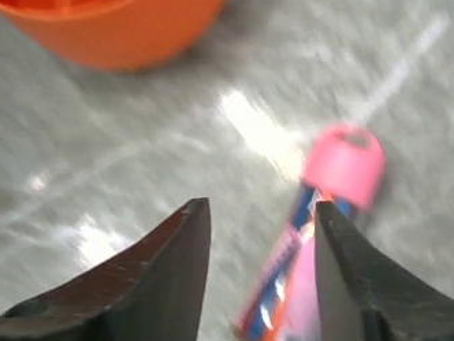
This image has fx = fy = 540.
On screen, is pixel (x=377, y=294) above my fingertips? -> no
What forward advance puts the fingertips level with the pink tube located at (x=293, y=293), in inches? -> 1.6
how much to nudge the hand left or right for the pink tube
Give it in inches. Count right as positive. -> 0.5
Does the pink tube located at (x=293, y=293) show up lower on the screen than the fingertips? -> yes
